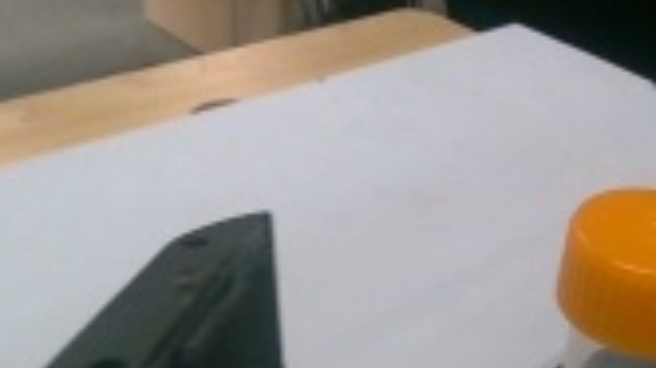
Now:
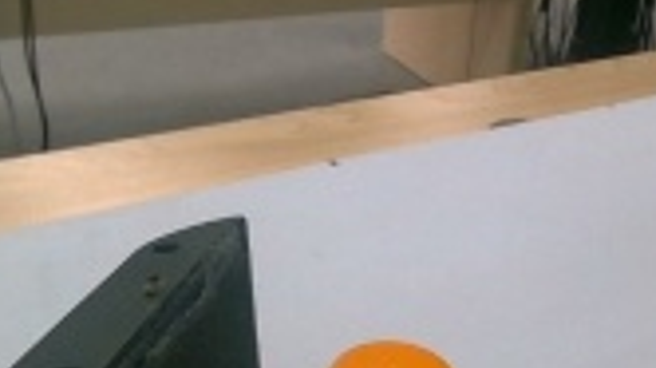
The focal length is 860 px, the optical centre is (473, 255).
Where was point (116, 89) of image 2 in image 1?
out of view
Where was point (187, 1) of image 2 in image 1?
out of view
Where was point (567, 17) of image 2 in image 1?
out of view
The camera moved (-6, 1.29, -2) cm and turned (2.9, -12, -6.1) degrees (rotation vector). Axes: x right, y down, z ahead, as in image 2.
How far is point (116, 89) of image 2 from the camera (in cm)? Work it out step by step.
Same point in image 1: out of view, so can't triangulate
Depth ≈ 204.9 cm
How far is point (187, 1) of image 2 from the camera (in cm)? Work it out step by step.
Same point in image 1: out of view, so can't triangulate
Depth ≈ 151.0 cm
